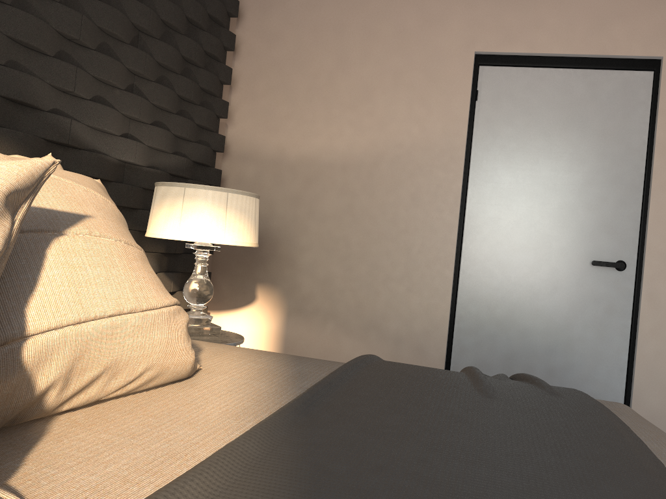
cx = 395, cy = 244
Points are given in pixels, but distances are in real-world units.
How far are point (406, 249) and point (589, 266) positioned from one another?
3.33 feet

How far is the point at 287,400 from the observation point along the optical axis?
1056 mm

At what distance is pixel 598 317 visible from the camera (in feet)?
10.2

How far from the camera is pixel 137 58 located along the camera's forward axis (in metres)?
2.51

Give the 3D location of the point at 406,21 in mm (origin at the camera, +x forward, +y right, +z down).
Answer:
(3318, 61, -1293)

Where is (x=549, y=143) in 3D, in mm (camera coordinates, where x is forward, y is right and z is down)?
(3191, 856, -558)

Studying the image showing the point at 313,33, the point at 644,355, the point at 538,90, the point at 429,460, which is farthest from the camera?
the point at 313,33

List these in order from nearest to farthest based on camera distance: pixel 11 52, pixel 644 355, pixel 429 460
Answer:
1. pixel 429 460
2. pixel 11 52
3. pixel 644 355

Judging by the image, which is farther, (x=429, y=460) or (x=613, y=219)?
(x=613, y=219)

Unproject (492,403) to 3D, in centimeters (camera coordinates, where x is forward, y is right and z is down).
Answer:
(113, 19, 32)

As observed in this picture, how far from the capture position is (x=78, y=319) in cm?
82

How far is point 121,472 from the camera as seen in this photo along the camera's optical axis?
68 cm

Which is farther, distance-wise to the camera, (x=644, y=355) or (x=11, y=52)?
(x=644, y=355)

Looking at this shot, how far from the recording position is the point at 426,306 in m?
3.24

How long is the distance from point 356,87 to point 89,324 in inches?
108

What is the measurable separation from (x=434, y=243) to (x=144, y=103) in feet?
5.36

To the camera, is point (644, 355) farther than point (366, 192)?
No

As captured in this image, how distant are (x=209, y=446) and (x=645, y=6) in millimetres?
3186

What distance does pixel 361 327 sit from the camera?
331 cm

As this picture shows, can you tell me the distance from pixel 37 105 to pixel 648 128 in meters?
2.84

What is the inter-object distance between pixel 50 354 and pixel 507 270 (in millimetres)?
2666

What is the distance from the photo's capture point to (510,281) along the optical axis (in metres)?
3.20

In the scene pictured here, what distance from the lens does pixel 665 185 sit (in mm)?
3015
